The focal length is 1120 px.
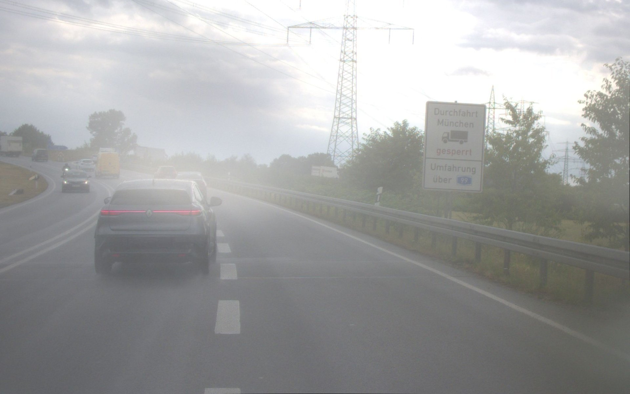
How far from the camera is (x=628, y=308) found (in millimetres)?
14140

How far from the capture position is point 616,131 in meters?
28.1

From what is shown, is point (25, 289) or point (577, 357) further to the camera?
point (25, 289)

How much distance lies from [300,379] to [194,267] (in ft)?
25.1

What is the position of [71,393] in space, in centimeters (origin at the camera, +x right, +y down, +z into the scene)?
(-173, 143, 805)

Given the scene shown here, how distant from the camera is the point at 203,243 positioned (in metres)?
16.2

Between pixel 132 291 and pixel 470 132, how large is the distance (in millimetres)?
15602

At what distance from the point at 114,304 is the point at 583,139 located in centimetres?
1812

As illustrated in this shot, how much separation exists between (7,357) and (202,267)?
6656 mm

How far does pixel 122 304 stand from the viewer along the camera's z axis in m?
13.8

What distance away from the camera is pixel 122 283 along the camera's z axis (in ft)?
52.7

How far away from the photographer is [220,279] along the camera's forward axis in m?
16.6

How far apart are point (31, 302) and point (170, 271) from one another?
2.44 meters

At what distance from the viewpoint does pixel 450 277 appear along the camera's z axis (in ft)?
57.7

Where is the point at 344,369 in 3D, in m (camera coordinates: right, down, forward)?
(0.26, 1.44, 9.20)

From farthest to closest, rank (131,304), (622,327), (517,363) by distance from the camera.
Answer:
1. (131,304)
2. (622,327)
3. (517,363)

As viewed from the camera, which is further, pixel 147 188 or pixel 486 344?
pixel 147 188

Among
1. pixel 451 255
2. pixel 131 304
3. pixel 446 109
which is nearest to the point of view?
pixel 131 304

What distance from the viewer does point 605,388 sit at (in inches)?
329

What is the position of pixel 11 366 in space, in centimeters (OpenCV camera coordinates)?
(-246, 140, 918)

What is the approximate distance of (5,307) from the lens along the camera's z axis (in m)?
13.6

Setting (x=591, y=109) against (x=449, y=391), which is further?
(x=591, y=109)

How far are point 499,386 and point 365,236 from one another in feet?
68.0
